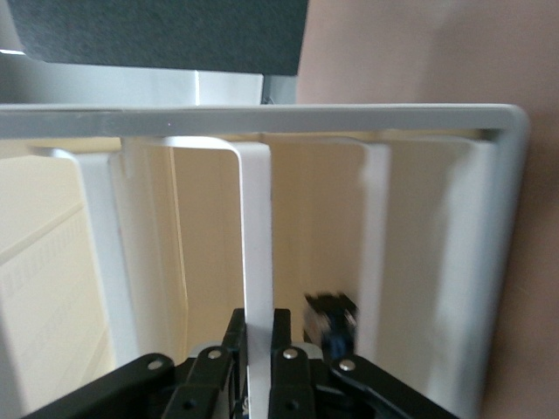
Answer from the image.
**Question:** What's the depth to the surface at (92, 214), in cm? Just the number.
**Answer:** 14.2

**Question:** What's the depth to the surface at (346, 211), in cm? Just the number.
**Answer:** 21.4

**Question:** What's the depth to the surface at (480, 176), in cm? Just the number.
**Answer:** 19.8

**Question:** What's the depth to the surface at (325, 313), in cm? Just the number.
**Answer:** 21.8

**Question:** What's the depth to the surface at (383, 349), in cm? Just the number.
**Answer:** 31.1

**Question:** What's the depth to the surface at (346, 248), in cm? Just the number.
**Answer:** 21.9

